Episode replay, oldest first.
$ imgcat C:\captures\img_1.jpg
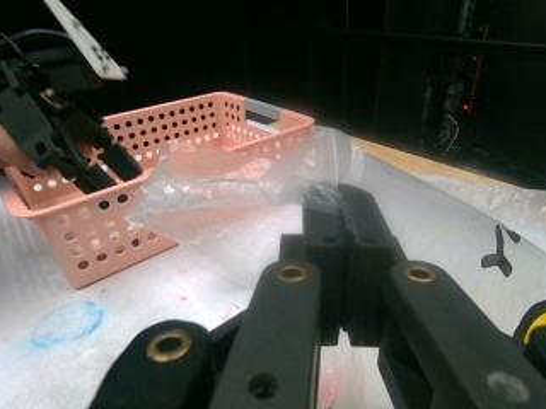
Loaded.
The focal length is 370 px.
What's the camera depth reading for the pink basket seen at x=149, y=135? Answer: Around 0.51 m
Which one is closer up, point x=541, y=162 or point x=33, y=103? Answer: Point x=33, y=103
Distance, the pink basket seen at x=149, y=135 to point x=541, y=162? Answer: Around 1.68 m
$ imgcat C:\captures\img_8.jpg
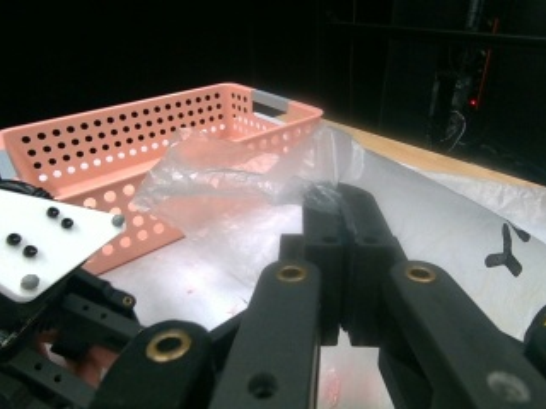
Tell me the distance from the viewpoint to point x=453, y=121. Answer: Around 1.77 m
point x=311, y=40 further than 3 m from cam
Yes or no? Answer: No
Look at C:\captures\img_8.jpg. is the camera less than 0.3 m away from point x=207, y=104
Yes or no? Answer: No
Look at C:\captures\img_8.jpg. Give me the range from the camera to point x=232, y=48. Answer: Around 1.31 m
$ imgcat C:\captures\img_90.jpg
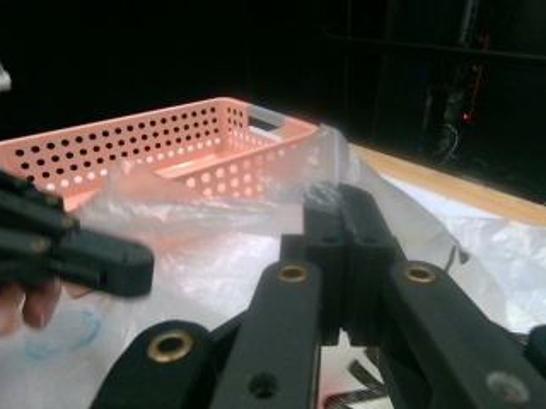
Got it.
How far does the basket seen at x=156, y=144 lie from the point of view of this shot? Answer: Around 0.52 m
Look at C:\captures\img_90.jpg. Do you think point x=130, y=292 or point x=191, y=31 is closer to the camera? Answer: Point x=130, y=292
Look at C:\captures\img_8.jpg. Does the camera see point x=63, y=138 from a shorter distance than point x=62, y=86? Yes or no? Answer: Yes
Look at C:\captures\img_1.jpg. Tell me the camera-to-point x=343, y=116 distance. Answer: Around 1.54 m
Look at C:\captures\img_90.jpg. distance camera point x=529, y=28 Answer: Around 1.54 m
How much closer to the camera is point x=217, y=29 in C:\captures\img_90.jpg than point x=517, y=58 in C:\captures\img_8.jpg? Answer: 0.32 m
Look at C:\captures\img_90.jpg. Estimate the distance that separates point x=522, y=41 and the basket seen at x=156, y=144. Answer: Around 1.79 m
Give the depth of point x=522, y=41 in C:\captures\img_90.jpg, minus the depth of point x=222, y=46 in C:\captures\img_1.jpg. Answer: 0.27 m
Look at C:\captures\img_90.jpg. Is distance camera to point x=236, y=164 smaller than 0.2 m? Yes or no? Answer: No
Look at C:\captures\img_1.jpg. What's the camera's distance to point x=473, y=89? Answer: Around 1.79 m
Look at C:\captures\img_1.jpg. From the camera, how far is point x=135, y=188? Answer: Around 0.32 m
